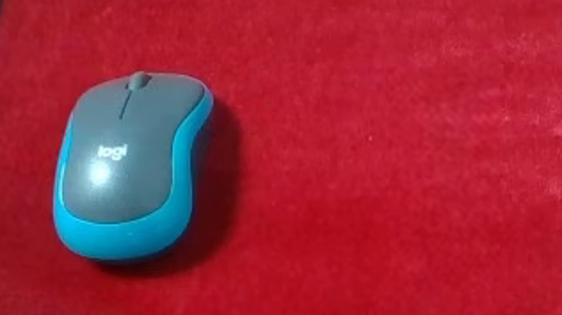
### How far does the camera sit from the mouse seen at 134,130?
~42.5 cm

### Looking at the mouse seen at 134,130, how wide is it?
~5.4 cm

